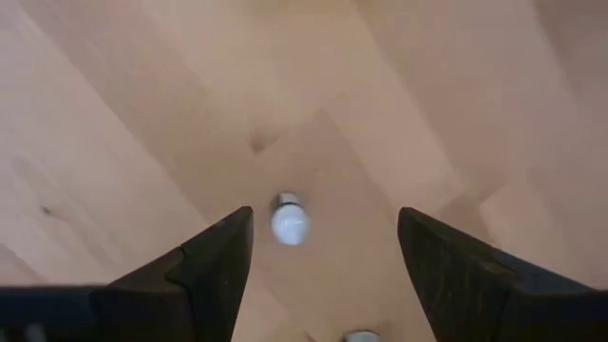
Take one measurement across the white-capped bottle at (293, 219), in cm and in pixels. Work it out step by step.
Real size ≈ 1.8 cm
Edge pixels: (271, 219), (309, 219)
Apparent size = 309 - 271 = 38 px
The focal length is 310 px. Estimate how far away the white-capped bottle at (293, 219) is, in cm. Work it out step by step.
Distance from the camera = focal length · real size / apparent size = 310 · 1.8 / 38 = 14.7 cm
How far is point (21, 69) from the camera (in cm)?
15.2
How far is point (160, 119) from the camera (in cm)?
16.4
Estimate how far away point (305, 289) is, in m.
0.190
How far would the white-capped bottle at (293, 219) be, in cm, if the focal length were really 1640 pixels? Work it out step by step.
Distance from the camera = focal length · real size / apparent size = 1640 · 1.8 / 38 = 77.7 cm
